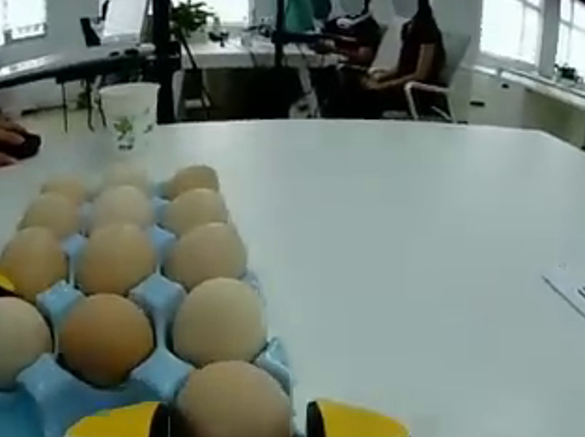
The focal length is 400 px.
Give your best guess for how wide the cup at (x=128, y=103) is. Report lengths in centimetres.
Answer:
Somewhere near 5.8 centimeters.
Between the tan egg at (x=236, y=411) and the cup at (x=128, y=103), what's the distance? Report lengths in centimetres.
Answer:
Just about 37.6 centimeters.
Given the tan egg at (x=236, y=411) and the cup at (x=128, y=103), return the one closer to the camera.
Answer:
The tan egg.
